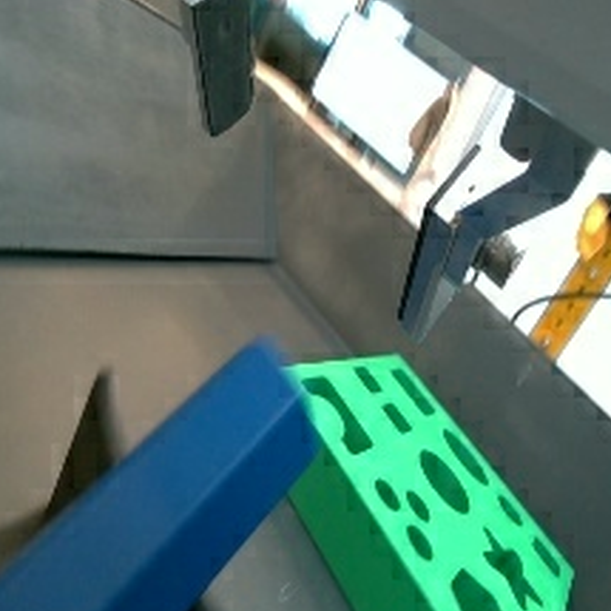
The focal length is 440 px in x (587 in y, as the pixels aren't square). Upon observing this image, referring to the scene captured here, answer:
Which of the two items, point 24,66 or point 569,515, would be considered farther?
point 569,515

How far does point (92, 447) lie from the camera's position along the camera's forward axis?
0.202m

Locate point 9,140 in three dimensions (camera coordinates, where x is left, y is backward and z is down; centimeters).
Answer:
(22.7, -32.8, -9.5)

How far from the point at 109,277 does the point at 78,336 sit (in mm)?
77

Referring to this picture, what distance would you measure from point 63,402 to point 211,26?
0.707ft

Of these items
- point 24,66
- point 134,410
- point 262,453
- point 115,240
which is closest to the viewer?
point 262,453

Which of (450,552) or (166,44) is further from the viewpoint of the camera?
(166,44)

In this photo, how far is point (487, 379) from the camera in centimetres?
53.5

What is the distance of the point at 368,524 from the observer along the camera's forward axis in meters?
0.302

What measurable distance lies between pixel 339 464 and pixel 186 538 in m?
0.181

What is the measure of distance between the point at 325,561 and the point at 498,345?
0.318 metres

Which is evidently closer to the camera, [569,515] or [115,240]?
[115,240]

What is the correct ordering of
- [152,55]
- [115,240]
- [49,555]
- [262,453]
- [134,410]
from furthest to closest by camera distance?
1. [152,55]
2. [115,240]
3. [134,410]
4. [262,453]
5. [49,555]

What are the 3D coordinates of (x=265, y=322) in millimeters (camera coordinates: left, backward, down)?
(45, -506, 14)

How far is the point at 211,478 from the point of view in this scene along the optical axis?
15.5cm

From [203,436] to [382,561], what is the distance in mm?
183

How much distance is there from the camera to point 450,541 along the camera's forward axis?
0.334 m

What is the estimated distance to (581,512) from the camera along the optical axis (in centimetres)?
48.8

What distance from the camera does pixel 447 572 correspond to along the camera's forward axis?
0.306 meters

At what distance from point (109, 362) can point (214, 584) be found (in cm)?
14.1

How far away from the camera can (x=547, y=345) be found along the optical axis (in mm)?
552

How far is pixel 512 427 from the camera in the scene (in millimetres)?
520

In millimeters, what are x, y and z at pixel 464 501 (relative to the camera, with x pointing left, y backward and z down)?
(-140, -397, 129)
